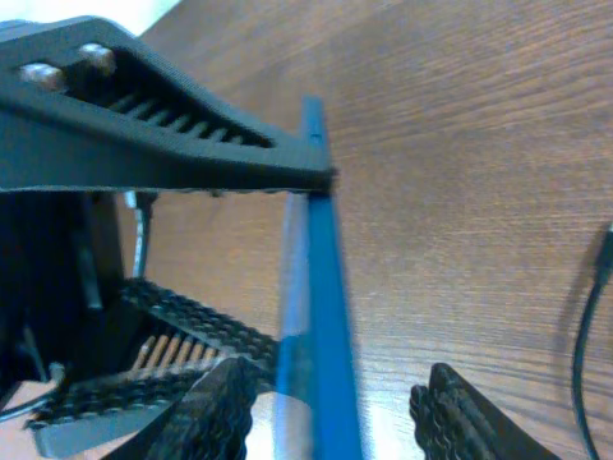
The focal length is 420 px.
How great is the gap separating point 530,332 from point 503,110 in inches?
4.98

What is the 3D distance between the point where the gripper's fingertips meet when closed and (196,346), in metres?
0.088

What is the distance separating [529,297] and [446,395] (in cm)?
16.7

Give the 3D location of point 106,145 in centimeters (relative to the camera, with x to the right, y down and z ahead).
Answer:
(-3.7, -1.6, 8.1)

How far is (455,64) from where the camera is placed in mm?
257

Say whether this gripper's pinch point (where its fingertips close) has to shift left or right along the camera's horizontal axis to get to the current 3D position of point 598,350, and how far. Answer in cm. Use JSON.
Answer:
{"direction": "right", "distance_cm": 13.4}

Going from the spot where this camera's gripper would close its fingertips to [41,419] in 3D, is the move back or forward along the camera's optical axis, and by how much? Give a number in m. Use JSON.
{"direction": "forward", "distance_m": 0.036}

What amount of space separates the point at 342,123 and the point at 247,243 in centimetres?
15.0

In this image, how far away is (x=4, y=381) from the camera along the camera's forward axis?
0.133 metres

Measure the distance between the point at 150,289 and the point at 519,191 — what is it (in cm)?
19.5

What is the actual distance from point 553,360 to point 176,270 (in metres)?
0.406

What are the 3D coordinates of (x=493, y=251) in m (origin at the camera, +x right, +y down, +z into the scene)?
(0.108, 0.012, 0.230)

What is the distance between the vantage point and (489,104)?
238 mm

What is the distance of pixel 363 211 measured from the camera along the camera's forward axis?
0.302 metres

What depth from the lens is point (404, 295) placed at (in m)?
0.271

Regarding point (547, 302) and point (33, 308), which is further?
point (547, 302)

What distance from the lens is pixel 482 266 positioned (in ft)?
0.769

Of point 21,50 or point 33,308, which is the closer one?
point 21,50

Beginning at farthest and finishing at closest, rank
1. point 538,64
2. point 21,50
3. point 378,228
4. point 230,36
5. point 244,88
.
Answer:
point 230,36 > point 244,88 > point 378,228 > point 538,64 > point 21,50

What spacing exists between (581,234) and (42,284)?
0.229 meters

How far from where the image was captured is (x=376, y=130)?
0.299 metres

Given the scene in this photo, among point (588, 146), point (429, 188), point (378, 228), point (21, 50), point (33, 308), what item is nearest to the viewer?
point (21, 50)

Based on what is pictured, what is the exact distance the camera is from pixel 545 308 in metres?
0.207

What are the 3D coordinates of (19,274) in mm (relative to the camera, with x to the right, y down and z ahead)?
(-74, 11, 113)

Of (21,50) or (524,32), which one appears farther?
(524,32)

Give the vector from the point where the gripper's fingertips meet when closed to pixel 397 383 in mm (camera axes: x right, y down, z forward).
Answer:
(53, 67, 174)

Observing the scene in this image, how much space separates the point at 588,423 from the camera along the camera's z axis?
18.9 centimetres
